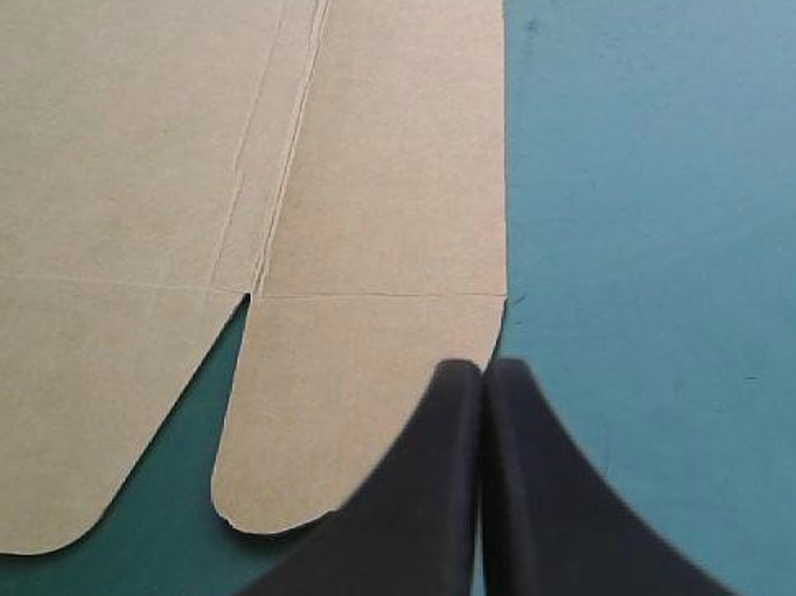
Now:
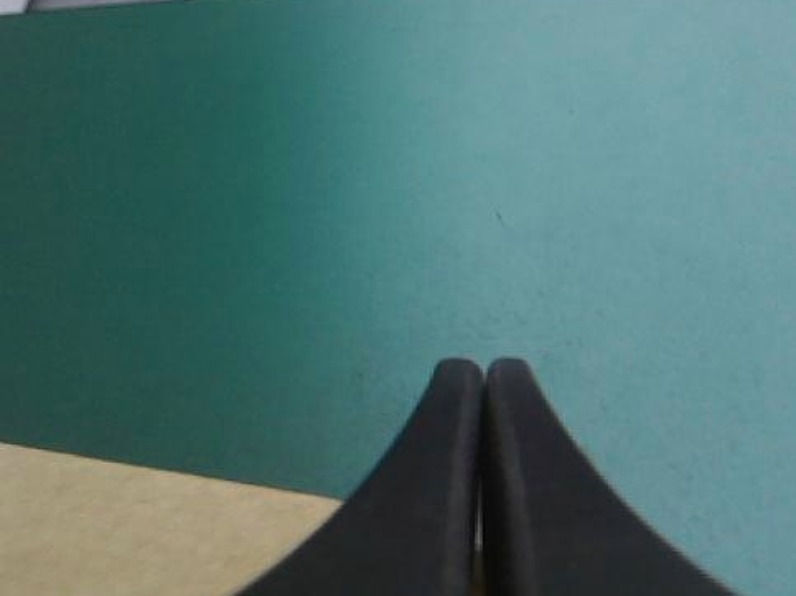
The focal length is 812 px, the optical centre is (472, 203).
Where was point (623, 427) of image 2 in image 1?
[562, 4]
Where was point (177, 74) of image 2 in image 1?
out of view
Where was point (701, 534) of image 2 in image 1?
[617, 60]
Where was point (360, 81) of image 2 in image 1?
out of view
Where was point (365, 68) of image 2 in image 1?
out of view
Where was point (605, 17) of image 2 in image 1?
out of view
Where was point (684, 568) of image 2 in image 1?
on the gripper
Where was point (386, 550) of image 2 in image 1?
on the gripper
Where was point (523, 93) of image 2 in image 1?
out of view
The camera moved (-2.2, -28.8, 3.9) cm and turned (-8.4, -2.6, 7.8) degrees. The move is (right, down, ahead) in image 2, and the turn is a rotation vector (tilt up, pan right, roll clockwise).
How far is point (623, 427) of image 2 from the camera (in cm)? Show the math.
In image 1: (562, 4)
Lens distortion: small
Without the rotation = (562, 4) rotated by (8.4, 2.6, -7.8) degrees = (567, -143)
Disparity in y = -143 − 427 = -570 px
Pixels from centre = -143 − 203 = -346 px
Depth = (focal length × move down − pixels from centre × move ahead) ÷ disparity = (812 × (-28.8) − (-346) × 3.9) ÷ (-570) = (-23385.6 − (-1349.4)) ÷ (-570) = -22036.2 ÷ (-570) = 38.7 cm
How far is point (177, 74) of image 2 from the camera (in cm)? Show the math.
In image 1: out of view, so can't triangulate
Depth ≈ 56.4 cm
